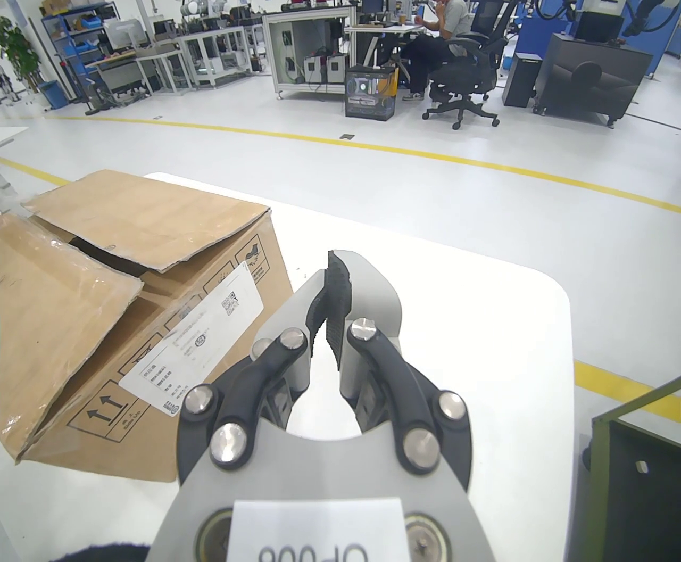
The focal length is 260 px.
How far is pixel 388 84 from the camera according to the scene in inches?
89.75

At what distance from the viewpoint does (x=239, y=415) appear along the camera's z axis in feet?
0.208

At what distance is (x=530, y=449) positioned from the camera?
0.228 m

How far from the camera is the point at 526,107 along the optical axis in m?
2.524

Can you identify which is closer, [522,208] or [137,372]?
[137,372]

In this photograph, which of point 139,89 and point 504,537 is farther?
point 139,89

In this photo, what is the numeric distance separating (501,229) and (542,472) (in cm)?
140.0

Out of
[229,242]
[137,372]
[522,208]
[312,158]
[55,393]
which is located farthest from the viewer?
[312,158]

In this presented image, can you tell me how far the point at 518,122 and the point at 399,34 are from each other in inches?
58.33

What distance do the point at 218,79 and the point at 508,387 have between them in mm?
5284

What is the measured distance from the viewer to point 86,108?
12.456 ft

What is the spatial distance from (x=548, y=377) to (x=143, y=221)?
0.459 metres

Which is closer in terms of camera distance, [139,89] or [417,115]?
[417,115]

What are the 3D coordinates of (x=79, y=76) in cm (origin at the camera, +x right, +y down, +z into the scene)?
(-409.1, -318.8, 367.3)

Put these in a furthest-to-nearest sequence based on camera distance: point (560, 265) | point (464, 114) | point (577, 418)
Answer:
point (464, 114) → point (560, 265) → point (577, 418)

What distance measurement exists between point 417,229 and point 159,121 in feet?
11.192

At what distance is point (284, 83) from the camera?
9.981 feet

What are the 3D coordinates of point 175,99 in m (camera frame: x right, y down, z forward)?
(-2.319, -2.575, 3.606)

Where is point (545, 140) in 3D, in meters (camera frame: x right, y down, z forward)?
(1.796, -1.117, 2.002)

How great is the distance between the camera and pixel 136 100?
3.805 meters

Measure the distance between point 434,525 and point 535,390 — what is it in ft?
0.994

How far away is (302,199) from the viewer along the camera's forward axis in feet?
5.424

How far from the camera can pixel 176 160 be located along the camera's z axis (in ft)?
7.232
